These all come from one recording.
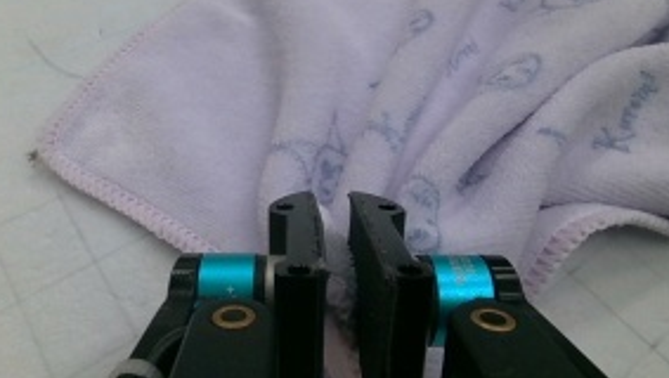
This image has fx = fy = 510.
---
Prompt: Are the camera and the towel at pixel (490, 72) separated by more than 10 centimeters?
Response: yes

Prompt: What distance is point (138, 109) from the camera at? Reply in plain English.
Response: It's 15.0 centimeters away.

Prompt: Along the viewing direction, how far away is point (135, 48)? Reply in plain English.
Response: About 16.4 centimeters from the camera.

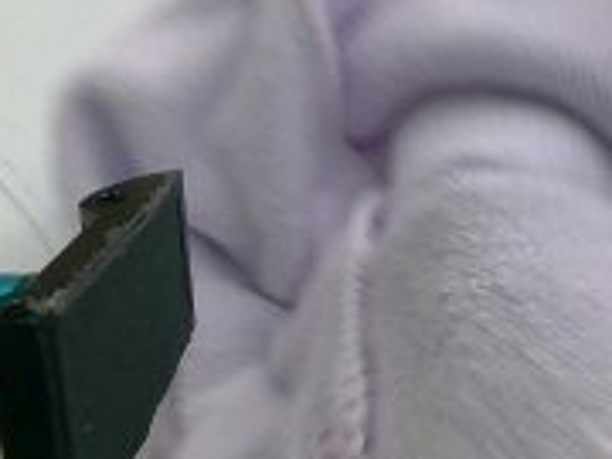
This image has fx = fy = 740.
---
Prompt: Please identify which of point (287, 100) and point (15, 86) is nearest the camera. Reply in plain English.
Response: I'd say point (287, 100).

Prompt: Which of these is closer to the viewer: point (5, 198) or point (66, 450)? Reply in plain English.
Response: I'd say point (66, 450).

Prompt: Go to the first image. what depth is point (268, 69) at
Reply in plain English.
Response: Point (268, 69) sits about 16.4 centimeters away.

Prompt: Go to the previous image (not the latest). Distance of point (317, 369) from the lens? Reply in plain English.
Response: Somewhere near 7.9 centimeters.

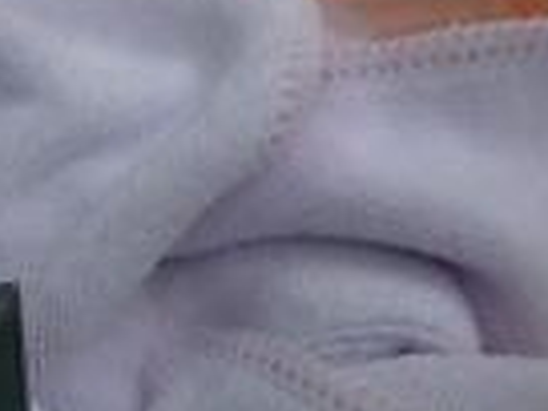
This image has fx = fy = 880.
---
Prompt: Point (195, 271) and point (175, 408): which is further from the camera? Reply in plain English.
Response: It's point (195, 271).

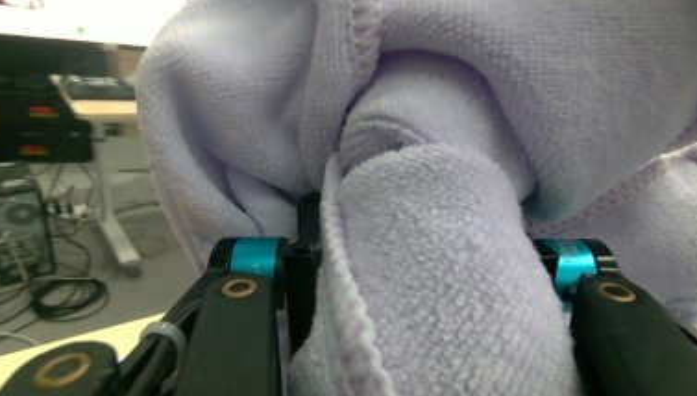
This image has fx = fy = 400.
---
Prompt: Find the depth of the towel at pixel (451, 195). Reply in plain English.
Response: Estimated at 6.6 centimeters.

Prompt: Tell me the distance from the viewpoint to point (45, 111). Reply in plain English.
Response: It's roughly 226.9 centimeters from the lens.

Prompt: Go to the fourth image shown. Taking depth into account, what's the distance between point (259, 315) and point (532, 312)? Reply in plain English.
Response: They're about 4.3 centimeters apart.

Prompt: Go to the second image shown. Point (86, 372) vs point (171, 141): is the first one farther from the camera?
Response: no

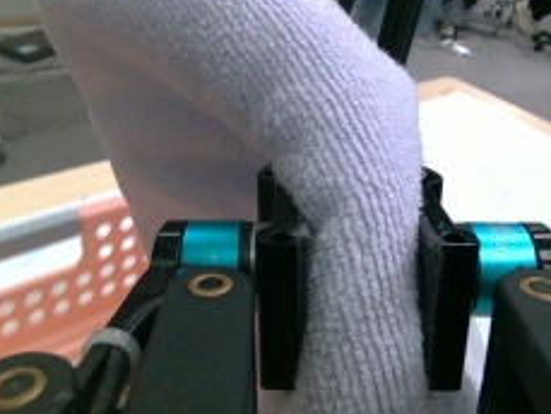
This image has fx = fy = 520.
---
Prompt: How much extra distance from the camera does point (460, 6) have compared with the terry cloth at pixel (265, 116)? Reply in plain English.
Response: 363.5 centimeters.

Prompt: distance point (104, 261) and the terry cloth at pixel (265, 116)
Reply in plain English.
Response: Roughly 26.9 centimeters.

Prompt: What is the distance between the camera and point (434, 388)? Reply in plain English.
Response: 8.2 centimeters from the camera.

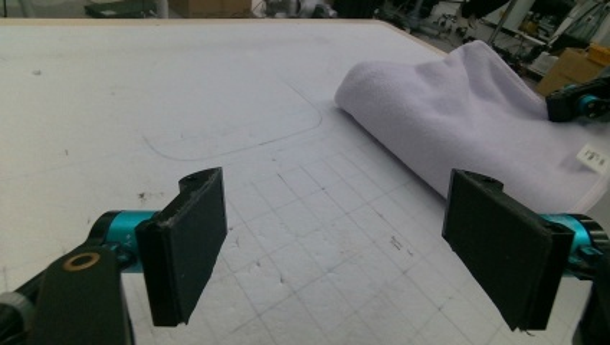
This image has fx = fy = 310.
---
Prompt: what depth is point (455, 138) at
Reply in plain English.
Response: Looks like 21.1 centimeters.

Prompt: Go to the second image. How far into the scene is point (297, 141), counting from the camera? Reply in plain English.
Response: Depth: 18.8 centimeters.

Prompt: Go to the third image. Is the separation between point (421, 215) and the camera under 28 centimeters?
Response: yes

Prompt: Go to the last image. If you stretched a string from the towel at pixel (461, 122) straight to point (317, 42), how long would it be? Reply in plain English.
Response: roughly 25.0 centimeters

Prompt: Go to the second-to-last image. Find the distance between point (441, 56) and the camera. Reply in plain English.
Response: 299.3 centimeters.

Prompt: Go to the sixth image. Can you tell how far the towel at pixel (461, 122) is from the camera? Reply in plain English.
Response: About 23.3 centimeters.

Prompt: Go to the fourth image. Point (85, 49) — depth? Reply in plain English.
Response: Around 164.4 centimeters.

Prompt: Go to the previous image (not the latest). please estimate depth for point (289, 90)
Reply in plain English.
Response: 8.9 centimeters from the camera.

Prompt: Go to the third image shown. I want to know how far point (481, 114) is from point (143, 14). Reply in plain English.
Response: I'd say 5.8 centimeters.

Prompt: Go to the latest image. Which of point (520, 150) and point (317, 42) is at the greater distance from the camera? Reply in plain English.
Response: Point (317, 42) sits farther back.

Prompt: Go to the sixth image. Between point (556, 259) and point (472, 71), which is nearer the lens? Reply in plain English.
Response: Point (556, 259), I think.

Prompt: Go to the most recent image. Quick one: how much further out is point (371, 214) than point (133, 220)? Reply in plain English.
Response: Roughly 12.3 centimeters.

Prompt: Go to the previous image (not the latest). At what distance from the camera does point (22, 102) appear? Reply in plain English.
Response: Estimated at 185.2 centimeters.

